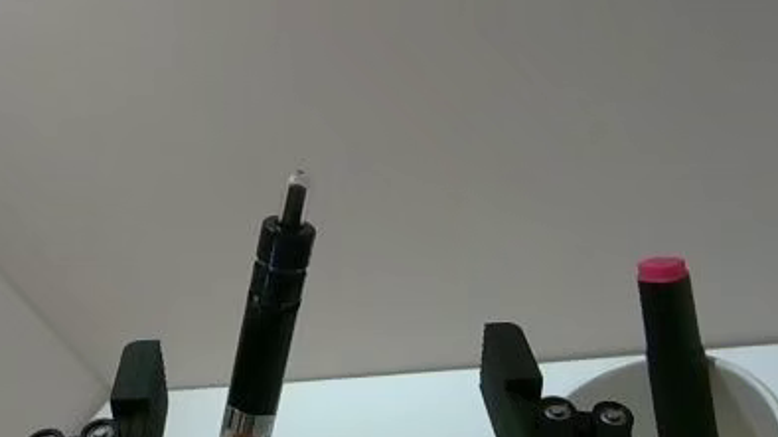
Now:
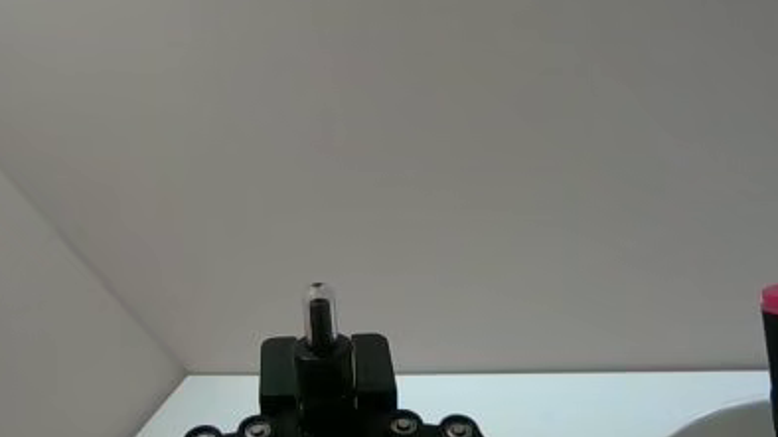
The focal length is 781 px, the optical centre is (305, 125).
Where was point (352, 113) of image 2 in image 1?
[276, 126]
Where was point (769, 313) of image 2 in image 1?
[642, 282]
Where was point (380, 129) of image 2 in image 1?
[302, 140]
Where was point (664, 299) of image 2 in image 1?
[562, 293]
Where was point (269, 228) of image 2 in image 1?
[194, 240]
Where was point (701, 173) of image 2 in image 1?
[591, 174]
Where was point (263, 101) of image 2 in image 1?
[190, 116]
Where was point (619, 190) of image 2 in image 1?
[520, 193]
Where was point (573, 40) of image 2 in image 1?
[478, 55]
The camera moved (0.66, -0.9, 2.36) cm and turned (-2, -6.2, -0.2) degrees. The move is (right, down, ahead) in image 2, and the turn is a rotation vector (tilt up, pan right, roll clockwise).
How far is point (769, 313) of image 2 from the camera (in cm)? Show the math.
Match in image 1: (642, 282)
Lens distortion: small
Corrected for the turn = (642, 282) rotated by (2, 6.2, 0.2) degrees = (744, 263)
Disparity in y = 263 - 313 = -50 px
Pixels from centre = 263 - 125 = 138 px
Depth = (focal length · move down - pixels from centre · move ahead) / disparity = (781 · (-0.9) - 138 · 2.36) / (-50) = (-702.9 - 325.68) / (-50) = -1028.58 / (-50) = 20.6 cm
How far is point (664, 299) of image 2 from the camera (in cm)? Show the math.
Match in image 1: (562, 293)
Lens distortion: small
Corrected for the turn = (562, 293) rotated by (2, 6.2, 0.2) degrees = (657, 272)
Disparity in y = 272 - 299 = -27 px
Pixels from centre = 272 - 125 = 147 px
Depth = (focal length · move down - pixels from centre · move ahead) / disparity = (781 · (-0.9) - 147 · 2.36) / (-27) = (-702.9 - 346.92) / (-27) = -1049.82 / (-27) = 38.9 cm
